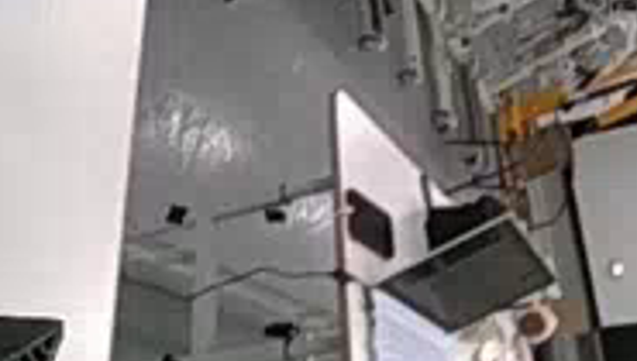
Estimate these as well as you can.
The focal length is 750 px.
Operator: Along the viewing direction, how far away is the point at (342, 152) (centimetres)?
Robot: 115.8
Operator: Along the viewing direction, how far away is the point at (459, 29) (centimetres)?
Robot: 497.6
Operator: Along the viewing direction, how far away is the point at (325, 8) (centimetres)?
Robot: 329.3
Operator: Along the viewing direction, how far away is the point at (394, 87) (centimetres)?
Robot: 394.5
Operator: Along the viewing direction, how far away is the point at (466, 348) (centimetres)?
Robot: 151.6
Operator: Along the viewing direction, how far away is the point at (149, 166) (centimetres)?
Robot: 192.3
